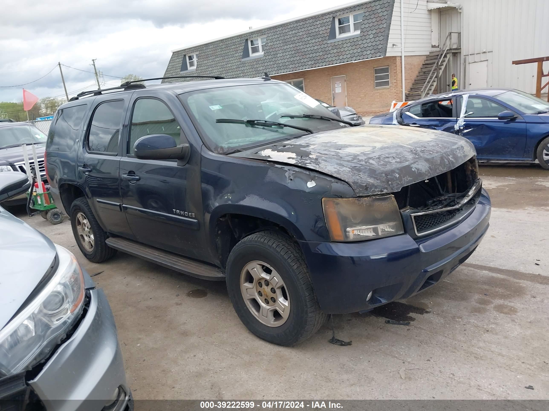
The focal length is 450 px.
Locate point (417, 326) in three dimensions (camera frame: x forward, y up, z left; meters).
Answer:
(3.29, -0.89, -1.05)

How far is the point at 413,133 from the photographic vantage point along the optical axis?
141 inches

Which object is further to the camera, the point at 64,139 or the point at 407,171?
the point at 64,139

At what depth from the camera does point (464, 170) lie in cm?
353

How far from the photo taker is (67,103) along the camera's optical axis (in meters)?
5.42

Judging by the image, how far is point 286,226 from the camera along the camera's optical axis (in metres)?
2.82

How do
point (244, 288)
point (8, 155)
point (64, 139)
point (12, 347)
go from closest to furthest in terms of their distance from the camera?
point (12, 347)
point (244, 288)
point (64, 139)
point (8, 155)

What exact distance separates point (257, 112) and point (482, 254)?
268 centimetres

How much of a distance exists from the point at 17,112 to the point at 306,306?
188 feet

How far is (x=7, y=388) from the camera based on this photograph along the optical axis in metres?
1.60

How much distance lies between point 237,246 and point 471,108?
22.7ft

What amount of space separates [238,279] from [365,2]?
21858mm

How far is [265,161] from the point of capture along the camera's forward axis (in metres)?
3.00

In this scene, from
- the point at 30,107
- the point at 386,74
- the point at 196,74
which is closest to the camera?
the point at 30,107

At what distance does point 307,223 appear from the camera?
271 centimetres

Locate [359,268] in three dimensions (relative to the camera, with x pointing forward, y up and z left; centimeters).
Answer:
(262, -37, -50)

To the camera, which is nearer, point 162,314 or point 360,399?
point 360,399

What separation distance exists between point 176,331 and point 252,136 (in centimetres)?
168

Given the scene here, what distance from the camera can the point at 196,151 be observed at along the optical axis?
3.41 metres

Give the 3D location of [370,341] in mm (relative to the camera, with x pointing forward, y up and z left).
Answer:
(3164, -967, -676)

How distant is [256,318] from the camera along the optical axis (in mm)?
3260

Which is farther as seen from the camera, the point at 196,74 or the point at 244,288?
the point at 196,74

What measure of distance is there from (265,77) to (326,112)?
941 mm
